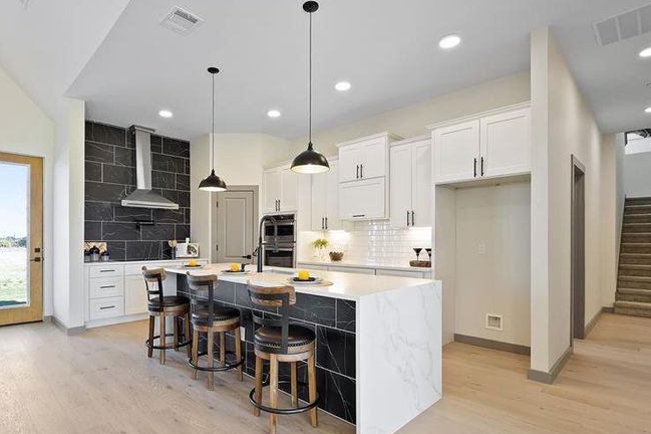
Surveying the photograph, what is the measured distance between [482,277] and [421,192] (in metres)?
1.16

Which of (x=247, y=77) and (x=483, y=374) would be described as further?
(x=247, y=77)

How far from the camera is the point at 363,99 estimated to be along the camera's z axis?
15.8ft

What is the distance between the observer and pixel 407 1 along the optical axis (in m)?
2.92

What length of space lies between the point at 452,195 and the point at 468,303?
1.26 m

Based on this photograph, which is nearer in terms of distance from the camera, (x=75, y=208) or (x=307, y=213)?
(x=75, y=208)

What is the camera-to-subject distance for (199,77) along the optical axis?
4.05 meters

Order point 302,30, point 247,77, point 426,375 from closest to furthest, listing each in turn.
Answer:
point 426,375, point 302,30, point 247,77

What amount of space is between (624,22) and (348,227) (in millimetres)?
3283

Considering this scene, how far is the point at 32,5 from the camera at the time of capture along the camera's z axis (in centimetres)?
320

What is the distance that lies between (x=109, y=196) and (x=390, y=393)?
4.90 meters

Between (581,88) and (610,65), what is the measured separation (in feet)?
1.67

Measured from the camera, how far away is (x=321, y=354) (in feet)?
8.38

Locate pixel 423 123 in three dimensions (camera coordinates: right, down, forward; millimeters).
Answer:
(1173, -1134, 4878)

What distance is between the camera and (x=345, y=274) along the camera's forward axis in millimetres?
3284

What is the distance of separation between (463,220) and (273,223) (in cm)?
279

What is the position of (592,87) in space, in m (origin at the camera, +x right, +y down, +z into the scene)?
(2.91, -1.40, 4.63)

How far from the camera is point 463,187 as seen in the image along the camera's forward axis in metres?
4.48

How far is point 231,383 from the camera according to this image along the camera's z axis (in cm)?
293

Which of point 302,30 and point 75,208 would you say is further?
point 75,208

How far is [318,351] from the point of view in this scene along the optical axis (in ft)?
8.44

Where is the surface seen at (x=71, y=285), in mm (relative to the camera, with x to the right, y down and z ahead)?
(-3112, 842, 4176)

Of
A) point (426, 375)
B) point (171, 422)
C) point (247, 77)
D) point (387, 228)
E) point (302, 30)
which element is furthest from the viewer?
point (387, 228)
